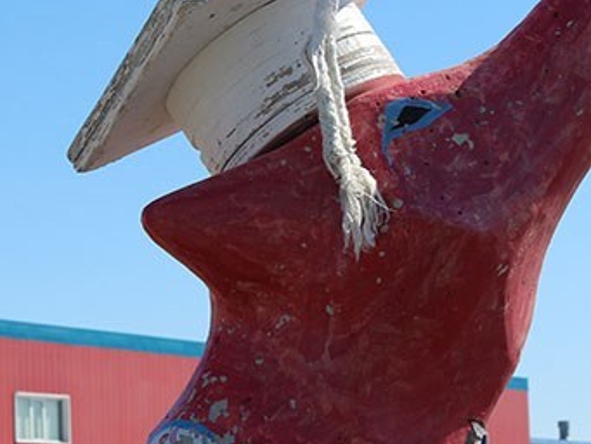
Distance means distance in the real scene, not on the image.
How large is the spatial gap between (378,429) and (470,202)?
0.55 metres

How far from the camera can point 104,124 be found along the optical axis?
167 inches

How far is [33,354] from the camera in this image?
1305 inches

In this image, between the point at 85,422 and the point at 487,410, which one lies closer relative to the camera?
the point at 487,410

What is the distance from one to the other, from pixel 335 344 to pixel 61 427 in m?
30.4

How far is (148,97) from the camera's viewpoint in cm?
421

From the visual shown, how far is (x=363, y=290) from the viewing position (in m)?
3.78

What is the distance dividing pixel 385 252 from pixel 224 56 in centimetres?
65

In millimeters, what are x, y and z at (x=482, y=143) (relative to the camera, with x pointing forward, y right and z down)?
(3948, 425, -179)

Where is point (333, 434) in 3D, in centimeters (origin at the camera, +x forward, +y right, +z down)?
(370, 8, 46)

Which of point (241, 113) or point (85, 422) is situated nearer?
point (241, 113)

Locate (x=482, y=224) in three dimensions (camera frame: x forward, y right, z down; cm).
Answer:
(384, 41, 1)

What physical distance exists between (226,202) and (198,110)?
0.43 meters

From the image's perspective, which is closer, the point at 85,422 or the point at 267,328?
the point at 267,328

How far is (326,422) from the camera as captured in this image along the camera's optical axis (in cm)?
371

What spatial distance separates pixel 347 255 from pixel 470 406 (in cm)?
45

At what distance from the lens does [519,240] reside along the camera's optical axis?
12.8ft

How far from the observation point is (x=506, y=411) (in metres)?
44.2

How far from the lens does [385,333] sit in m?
3.76

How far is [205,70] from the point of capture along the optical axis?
411 centimetres

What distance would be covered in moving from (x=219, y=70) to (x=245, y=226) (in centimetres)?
46
